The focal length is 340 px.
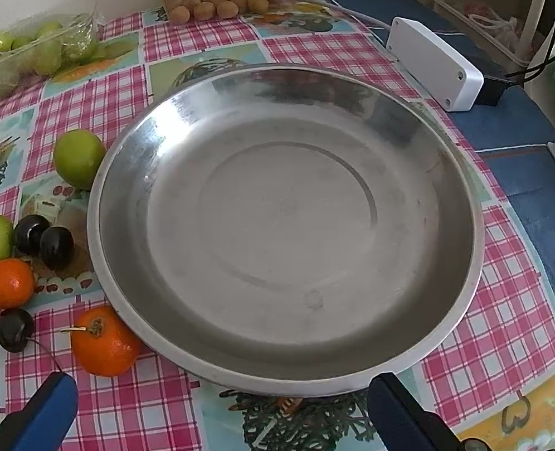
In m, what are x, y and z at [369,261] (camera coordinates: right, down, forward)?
(0.055, 0.020, 0.198)

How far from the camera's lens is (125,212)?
0.640 feet

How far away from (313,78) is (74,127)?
0.21m

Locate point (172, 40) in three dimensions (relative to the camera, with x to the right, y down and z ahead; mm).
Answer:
(-109, -217, 338)

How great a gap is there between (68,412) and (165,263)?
118 millimetres

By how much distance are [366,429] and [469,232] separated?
12.1cm

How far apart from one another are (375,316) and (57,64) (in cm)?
42.4

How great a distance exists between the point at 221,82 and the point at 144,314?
18.3cm

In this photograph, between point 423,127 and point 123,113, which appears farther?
point 123,113

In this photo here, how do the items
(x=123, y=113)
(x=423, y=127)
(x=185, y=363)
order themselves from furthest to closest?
(x=123, y=113), (x=423, y=127), (x=185, y=363)

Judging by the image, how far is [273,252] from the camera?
0.20m

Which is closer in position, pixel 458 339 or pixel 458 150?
pixel 458 339

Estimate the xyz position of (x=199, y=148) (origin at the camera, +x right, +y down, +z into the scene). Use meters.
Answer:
(-0.055, -0.057, 0.242)

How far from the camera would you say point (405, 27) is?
0.30 meters

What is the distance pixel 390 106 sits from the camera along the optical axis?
23.6 centimetres

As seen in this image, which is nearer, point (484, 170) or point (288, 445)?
point (288, 445)

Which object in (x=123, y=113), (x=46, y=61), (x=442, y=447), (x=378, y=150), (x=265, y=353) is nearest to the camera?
(x=442, y=447)

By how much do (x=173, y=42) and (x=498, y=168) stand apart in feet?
1.15

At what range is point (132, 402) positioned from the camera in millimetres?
148

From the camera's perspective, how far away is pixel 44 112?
0.925ft

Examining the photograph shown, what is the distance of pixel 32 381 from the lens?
148mm

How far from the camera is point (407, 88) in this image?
0.985 ft

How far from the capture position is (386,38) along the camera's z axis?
0.36 metres
